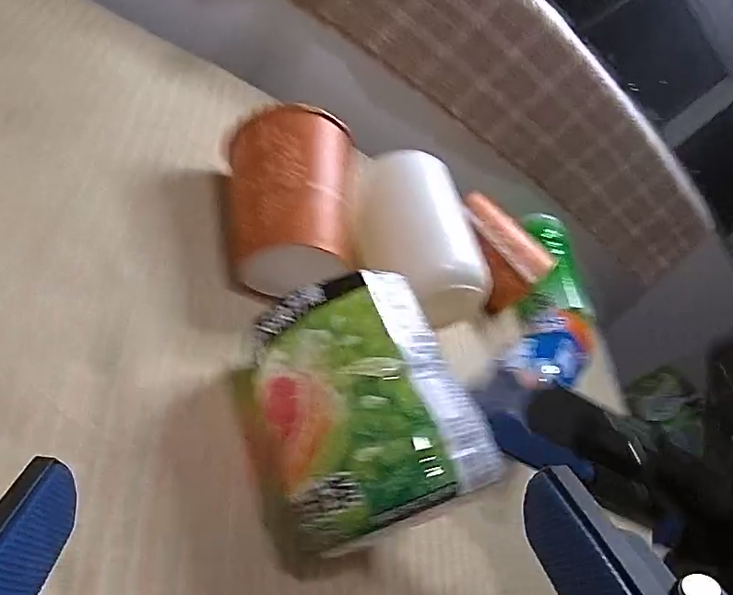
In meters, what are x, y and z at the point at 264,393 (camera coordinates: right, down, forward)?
(-0.040, 0.038, 0.221)

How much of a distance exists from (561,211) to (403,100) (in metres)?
0.231

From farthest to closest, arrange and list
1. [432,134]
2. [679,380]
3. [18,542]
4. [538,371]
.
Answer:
[679,380] → [432,134] → [538,371] → [18,542]

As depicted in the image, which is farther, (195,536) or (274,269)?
(274,269)

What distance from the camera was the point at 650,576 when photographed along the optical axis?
75 millimetres

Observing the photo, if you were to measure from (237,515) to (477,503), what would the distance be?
17.1 cm

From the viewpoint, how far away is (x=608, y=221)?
610mm

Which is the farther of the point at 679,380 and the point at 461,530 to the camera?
the point at 679,380

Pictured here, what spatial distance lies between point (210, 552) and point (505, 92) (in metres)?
0.435

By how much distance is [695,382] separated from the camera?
96.8cm

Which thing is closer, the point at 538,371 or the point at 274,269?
the point at 274,269

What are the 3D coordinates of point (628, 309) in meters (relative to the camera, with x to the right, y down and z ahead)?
(0.380, 0.015, 0.760)

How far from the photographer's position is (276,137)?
10.97 inches

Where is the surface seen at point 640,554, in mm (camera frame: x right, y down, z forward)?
(47, 42, 81)

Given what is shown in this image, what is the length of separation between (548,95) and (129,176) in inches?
14.81

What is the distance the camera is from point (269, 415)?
0.218 metres

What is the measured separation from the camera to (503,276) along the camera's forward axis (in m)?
0.438

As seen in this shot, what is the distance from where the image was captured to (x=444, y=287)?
1.035 ft

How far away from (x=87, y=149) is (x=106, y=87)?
0.059 metres

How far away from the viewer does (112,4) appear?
1.205 feet

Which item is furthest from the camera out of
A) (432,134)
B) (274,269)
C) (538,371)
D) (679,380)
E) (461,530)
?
(679,380)

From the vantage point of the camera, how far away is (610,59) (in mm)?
1294

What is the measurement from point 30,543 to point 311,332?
0.141 meters
